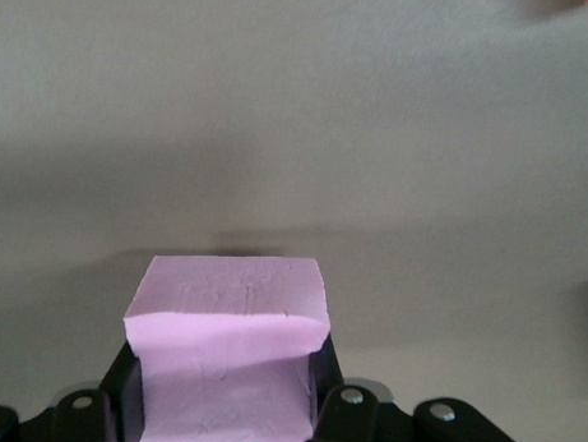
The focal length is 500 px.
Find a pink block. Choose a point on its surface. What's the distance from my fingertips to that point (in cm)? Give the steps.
Where the fingertips would meet: at (229, 353), depth: about 16.4 cm
Pink block: at (223, 330), depth: about 13.2 cm
Forward = object depth - fingertip depth = 13.2 - 16.4 = -3.2 cm
Right of the fingertips: about 0.1 cm
Down from the fingertips: about -1.8 cm
Total distance = sqrt(forward^2 + right^2 + down^2) = sqrt((-3.2)^2 + 0.1^2 + (-1.8)^2) = 3.7 cm
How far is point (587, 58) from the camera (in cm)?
21.9
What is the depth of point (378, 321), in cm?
23.8
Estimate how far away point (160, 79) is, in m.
0.216
